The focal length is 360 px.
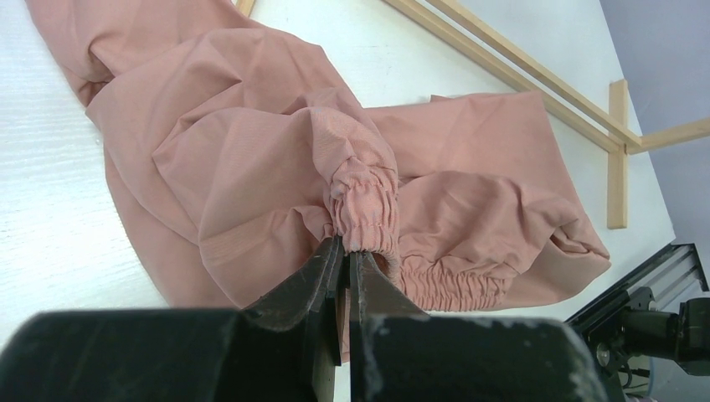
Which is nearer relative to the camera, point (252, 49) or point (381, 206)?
point (381, 206)

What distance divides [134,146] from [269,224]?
116 mm

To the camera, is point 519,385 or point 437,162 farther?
point 437,162

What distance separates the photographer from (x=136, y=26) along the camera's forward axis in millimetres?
260

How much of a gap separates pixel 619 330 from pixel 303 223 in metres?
0.548

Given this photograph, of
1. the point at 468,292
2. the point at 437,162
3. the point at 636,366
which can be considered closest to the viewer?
the point at 468,292

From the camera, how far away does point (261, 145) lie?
17.8 centimetres

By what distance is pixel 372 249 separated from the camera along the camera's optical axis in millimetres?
124

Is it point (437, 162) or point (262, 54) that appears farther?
point (437, 162)

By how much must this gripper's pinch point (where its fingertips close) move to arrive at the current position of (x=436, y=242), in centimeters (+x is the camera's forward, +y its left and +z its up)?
(14.4, -6.7, -1.4)

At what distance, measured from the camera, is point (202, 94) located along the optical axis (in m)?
0.252

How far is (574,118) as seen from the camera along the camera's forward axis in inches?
21.75

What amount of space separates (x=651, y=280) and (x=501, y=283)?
490 millimetres

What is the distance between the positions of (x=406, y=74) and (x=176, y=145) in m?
0.271

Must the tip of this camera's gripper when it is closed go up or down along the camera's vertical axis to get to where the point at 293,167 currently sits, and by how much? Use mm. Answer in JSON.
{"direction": "up", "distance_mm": 34}

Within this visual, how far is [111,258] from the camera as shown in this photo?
0.247 meters

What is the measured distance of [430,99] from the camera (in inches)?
15.27

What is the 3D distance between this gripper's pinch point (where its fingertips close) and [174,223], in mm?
145

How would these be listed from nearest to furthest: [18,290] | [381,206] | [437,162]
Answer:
[381,206], [18,290], [437,162]

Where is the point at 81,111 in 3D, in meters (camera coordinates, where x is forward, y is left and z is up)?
(0.252, 0.196, 0.066)

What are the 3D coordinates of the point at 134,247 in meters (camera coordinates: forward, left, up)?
(0.247, 0.154, -0.029)

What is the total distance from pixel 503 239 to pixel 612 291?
383mm

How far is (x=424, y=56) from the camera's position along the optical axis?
0.427 meters

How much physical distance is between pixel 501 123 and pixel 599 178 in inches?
11.89

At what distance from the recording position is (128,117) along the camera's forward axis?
231 mm

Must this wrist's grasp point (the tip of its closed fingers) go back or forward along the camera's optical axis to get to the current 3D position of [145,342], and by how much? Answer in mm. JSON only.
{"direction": "back", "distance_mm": 118}

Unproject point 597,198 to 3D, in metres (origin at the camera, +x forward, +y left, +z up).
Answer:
(0.563, -0.371, 0.011)
